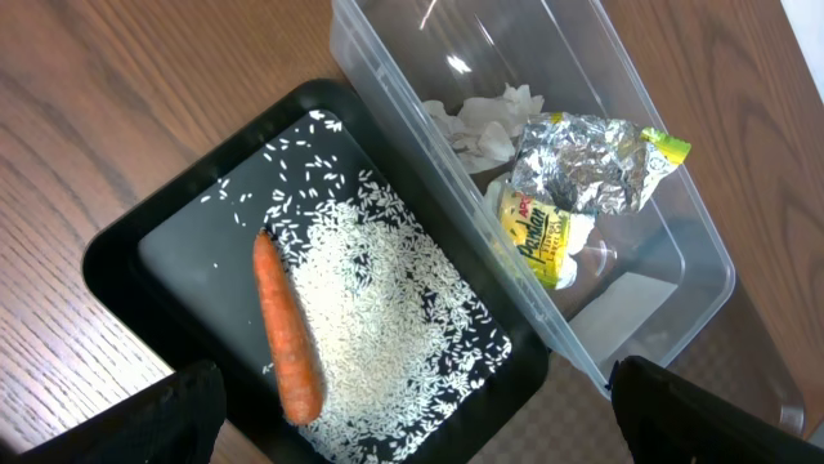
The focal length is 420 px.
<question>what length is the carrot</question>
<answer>Around 131 millimeters.</answer>
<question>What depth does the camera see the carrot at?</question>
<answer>Around 272 millimeters.</answer>
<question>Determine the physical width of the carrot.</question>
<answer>Around 23 millimeters.</answer>
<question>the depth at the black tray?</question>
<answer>Around 265 millimeters.</answer>
